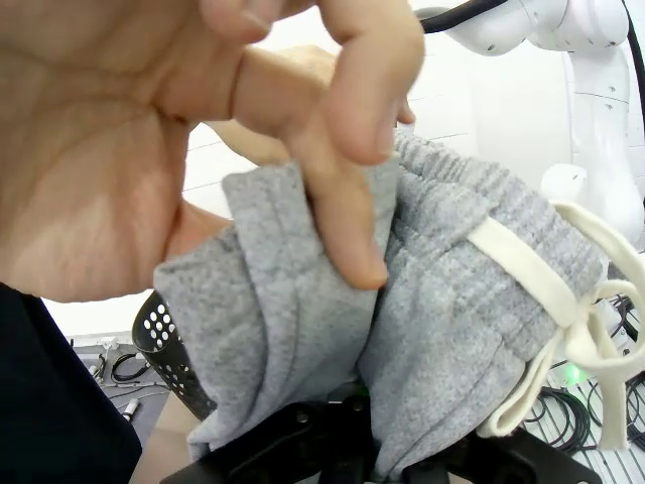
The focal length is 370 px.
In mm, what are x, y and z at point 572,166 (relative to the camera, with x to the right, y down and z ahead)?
(456, -145, 541)

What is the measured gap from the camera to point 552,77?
1340 mm

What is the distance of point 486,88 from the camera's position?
141.8 cm

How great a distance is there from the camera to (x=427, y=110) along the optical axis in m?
1.497

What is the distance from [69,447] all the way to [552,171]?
3.047 feet

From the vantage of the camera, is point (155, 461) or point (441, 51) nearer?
point (155, 461)

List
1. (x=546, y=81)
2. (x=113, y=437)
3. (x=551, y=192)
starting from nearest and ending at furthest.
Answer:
(x=113, y=437) → (x=551, y=192) → (x=546, y=81)

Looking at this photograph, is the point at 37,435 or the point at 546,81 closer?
the point at 37,435

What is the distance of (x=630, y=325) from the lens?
1.944ft

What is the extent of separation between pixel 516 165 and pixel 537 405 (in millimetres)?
1318

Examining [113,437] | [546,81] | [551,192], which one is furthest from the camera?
[546,81]

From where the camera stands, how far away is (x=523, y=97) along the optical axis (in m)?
1.405

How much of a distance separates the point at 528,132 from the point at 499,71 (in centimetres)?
32.1

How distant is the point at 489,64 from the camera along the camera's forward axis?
1370mm

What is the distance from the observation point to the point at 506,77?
1.382m

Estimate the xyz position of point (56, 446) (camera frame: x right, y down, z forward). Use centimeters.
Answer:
(-36.4, 27.4, 34.9)

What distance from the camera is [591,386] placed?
0.535 m

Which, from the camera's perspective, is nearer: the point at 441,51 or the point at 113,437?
the point at 113,437

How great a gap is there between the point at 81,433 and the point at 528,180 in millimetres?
1887

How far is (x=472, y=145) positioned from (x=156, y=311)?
4.879 ft

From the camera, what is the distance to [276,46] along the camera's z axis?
4.730 feet

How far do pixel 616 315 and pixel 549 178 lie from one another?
33.5cm

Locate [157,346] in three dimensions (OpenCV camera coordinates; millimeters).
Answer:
(-267, 162, 537)
